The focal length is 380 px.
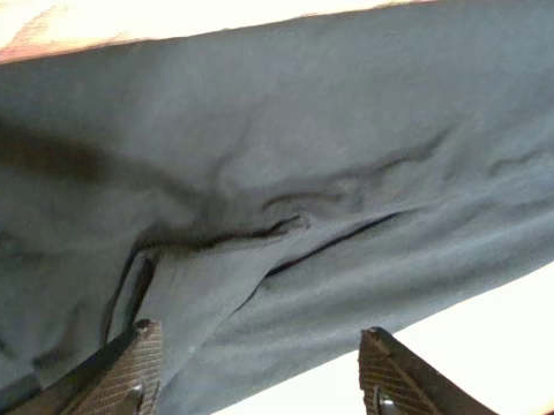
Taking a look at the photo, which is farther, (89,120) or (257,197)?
(257,197)

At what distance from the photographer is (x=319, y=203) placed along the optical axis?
0.228 meters

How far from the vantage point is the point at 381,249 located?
0.839ft

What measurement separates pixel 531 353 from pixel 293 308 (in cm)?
29.0

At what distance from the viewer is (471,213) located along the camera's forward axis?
274mm

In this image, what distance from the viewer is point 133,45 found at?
173 mm

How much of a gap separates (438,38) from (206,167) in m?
0.157

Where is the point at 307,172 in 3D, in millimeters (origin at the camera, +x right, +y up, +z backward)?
(18, 21, -222)

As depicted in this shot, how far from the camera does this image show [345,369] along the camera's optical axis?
30.6 centimetres

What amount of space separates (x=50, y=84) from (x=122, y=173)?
0.050 m

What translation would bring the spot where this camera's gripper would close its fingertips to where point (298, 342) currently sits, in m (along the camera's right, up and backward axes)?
(0.019, -0.061, -0.168)

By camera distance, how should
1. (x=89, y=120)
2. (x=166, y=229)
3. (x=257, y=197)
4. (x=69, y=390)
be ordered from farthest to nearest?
(x=257, y=197) → (x=166, y=229) → (x=89, y=120) → (x=69, y=390)

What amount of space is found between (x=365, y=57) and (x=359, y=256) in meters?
0.124

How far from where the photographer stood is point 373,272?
26.2 cm

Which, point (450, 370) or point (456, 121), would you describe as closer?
point (456, 121)

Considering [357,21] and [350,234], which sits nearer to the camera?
[357,21]

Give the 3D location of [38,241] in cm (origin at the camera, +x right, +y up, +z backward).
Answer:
(-11.5, -1.6, -17.6)

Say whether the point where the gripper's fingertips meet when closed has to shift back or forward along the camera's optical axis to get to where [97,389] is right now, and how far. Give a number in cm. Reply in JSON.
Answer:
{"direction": "back", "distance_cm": 3.5}

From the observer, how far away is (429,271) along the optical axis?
0.282 meters

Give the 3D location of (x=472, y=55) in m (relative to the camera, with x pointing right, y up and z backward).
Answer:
(0.122, 0.094, -0.236)

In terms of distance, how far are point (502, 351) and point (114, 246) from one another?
0.369m

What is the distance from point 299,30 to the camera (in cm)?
19.6

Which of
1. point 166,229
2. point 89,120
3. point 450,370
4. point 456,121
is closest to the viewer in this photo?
point 89,120

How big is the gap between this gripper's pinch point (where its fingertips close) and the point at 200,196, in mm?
122

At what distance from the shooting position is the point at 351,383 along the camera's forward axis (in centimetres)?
31.4

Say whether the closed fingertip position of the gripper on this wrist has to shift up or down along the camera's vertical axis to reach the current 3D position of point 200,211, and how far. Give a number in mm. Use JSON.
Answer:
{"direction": "up", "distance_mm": 32}

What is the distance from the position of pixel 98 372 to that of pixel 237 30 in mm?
170
